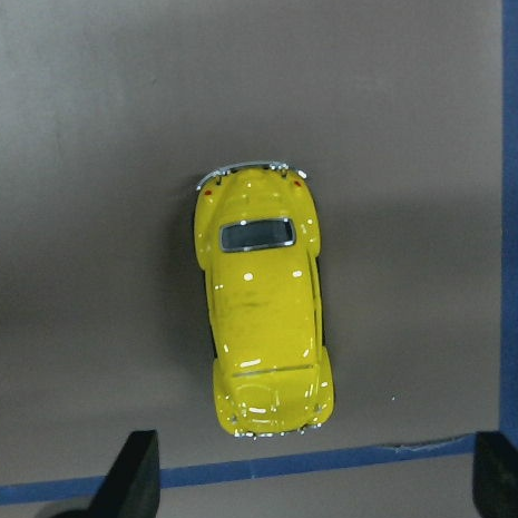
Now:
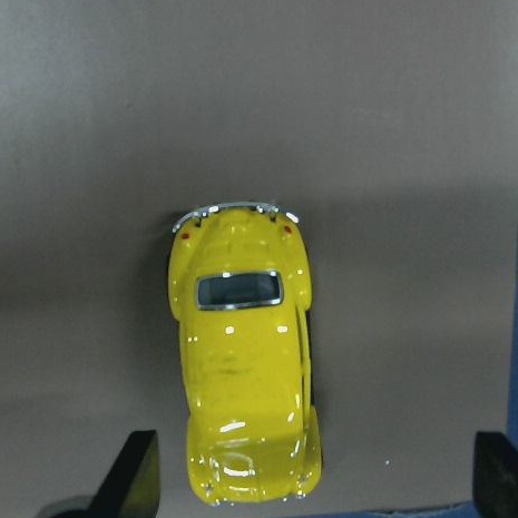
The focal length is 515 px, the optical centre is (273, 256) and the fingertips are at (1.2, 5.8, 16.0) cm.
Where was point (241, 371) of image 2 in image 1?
[261, 304]
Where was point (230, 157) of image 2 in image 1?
[245, 123]
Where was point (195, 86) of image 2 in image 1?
[213, 62]
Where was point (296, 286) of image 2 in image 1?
[307, 235]
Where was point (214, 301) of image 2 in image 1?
[236, 245]
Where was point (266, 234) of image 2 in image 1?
[279, 188]
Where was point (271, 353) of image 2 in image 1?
[287, 287]
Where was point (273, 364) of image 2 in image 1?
[289, 298]
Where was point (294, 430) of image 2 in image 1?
[309, 363]
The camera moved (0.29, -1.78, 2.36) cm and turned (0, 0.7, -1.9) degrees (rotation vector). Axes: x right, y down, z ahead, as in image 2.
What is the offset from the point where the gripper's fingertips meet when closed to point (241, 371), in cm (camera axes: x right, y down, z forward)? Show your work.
Same point in image 1: (261, 304)
Lens distortion: small
With the camera's turn undone = (261, 304) rotated by (0, -0.7, 1.9) degrees = (253, 303)
Shift in y = 303 - 371 = -68 px
Pixels from centre = 303 - 256 = 47 px
Depth = (focal length * move down - pixels from centre * move ahead) / shift = (515 * (-1.78) - 47 * 2.36) / (-68) = (-916.7 - 110.92) / (-68) = -1027.62 / (-68) = 15.1 cm
Right of the camera = (x - centre x) * depth / focal length = (241 - 273) * 15.1 / 515 = -0.9 cm
Down from the camera = (y - centre y) * depth / focal length = (371 - 256) * 15.1 / 515 = 3.4 cm
Offset = (right, down, depth) - fingertips = (-0.9, 3.4, 15.1) - (1.2, 5.8, 16.0) = (-2.1, -2.4, -0.9) cm
Would the fingertips close on that exact spot? no
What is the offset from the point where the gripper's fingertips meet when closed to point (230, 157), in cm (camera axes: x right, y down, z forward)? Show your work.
Same point in image 1: (245, 123)
Lens distortion: small
With the camera's turn undone = (245, 123) rotated by (0, -0.7, 1.9) degrees = (243, 122)
Shift in y = 122 - 157 = -35 px
Pixels from centre = 122 - 256 = -134 px
Depth = (focal length * move down - pixels from centre * move ahead) / shift = (515 * (-1.78) - (-134) * 2.36) / (-35) = (-916.7 - (-316.24)) / (-35) = -600.46 / (-35) = 17.2 cm
Right of the camera = (x - centre x) * depth / focal length = (230 - 273) * 17.2 / 515 = -1.4 cm
Down from the camera = (y - centre y) * depth / focal length = (157 - 256) * 17.2 / 515 = -3.3 cm
Offset = (right, down, depth) - fingertips = (-1.4, -3.3, 17.2) - (1.2, 5.8, 16.0) = (-2.6, -9.1, 1.2) cm
Would the fingertips close on that exact spot? no
